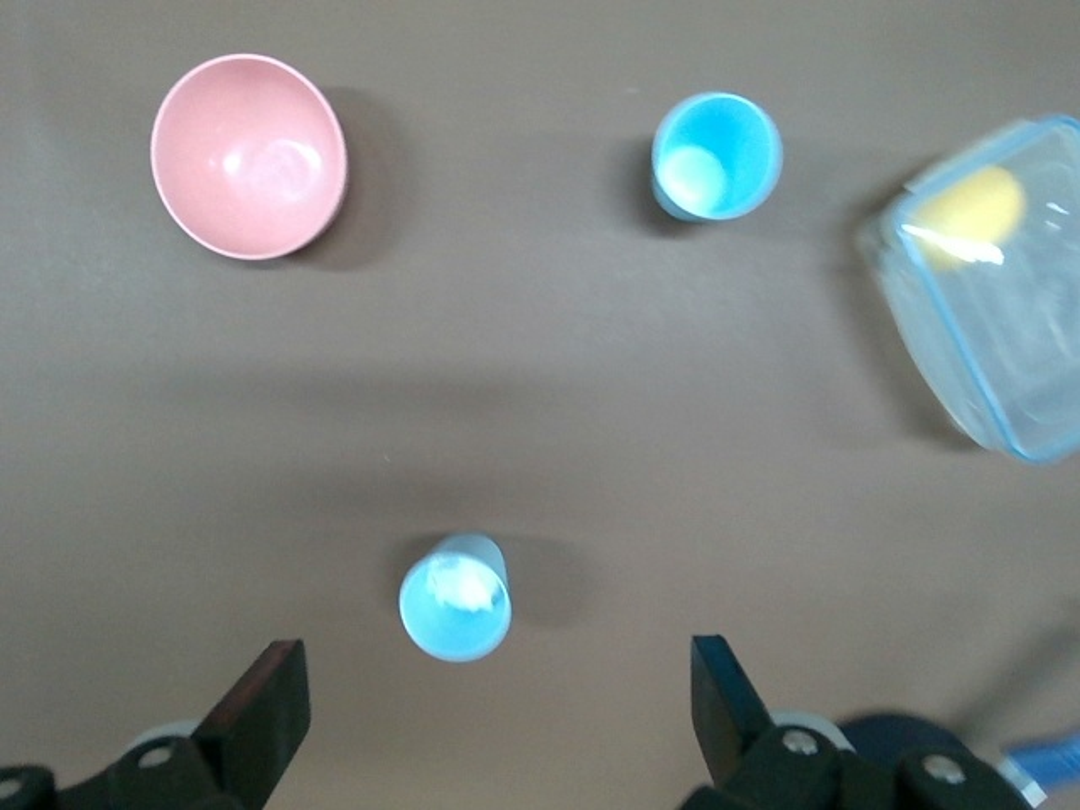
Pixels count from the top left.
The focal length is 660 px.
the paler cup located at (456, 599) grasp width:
8.0 cm
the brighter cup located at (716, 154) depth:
47.4 cm
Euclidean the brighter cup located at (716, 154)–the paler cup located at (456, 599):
38.6 cm
